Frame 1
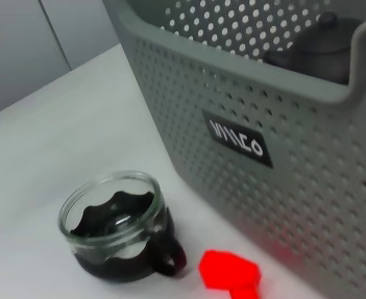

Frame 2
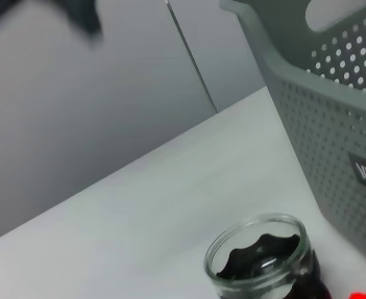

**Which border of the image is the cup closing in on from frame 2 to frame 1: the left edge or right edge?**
left edge

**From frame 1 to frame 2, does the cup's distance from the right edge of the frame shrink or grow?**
shrink

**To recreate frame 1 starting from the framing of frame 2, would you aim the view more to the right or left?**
right

